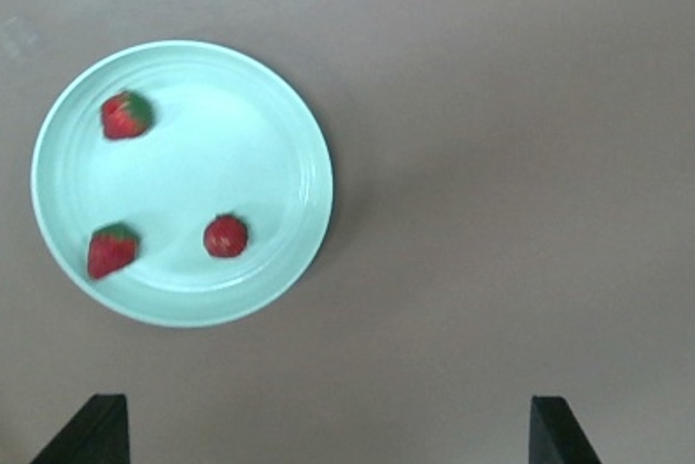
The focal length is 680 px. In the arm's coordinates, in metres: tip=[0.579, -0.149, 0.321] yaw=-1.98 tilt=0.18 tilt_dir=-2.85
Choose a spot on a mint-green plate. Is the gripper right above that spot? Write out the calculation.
Mint-green plate: at (235, 144)
Spot straight below the gripper: (307, 144)
Offset right in the picture ~ -0.050 m
Offset up in the picture ~ 0.000 m
Picture right, in the arm's axes = (cos(yaw), sin(yaw)) = (cos(-1.98), sin(-1.98)) = (-0.398, -0.917)
Picture up, in the arm's axes = (-sin(yaw), cos(yaw)) = (0.917, -0.398)
Move = offset right * picture right + offset up * picture up = -0.050 * (-0.398, -0.917) + 0.000 * (0.917, -0.398) = (0.020, 0.046) m
Target = tip + move = (0.579, -0.149) + (0.020, 0.046) = (0.599, -0.103) m
Distance to move = sqrt(0.020**2 + 0.046**2) = 0.050 m
Lined up (within 0.02 m)? 0.050 >= 0.02, so no
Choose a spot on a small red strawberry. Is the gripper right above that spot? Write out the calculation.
Small red strawberry: at (114, 246)
Spot straight below the gripper: (307, 144)
Offset right in the picture ~ -0.133 m
Offset up in the picture ~ -0.063 m
Picture right, in the arm's axes = (cos(yaw), sin(yaw)) = (cos(-1.98), sin(-1.98)) = (-0.398, -0.917)
Picture up, in the arm's axes = (-sin(yaw), cos(yaw)) = (0.917, -0.398)
Move = offset right * picture right + offset up * picture up = -0.133 * (-0.398, -0.917) + (-0.063) * (0.917, -0.398) = (-0.005, 0.147) m
Target = tip + move = (0.579, -0.149) + (-0.005, 0.147) = (0.574, -0.002) m
Distance to move = sqrt((-0.005)**2 + 0.147**2) = 0.147 m
Lined up (within 0.02 m)? 0.147 >= 0.02, so no
